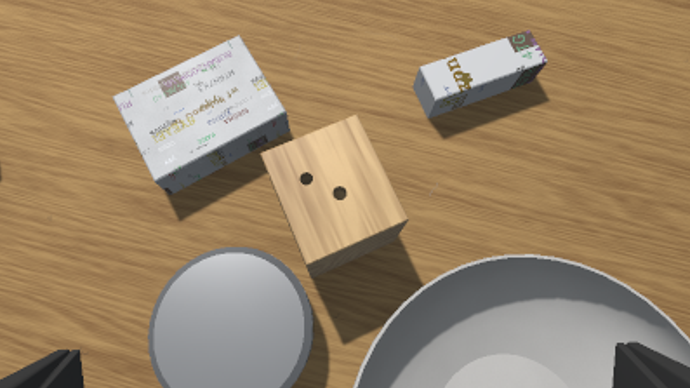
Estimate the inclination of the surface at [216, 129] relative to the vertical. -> 90 deg
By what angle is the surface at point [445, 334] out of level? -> 29 deg
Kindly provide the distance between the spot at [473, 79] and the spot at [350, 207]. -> 13 centimetres
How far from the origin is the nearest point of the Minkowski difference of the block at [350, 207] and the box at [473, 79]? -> 6 centimetres
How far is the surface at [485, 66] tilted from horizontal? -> 0 deg
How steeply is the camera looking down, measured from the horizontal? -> 75 deg
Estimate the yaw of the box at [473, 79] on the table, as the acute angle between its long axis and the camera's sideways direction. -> 21 deg
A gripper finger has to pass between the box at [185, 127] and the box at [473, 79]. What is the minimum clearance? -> 9 centimetres
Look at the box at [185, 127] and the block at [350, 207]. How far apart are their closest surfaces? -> 3 centimetres
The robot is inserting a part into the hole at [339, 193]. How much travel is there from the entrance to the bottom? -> 1 centimetre
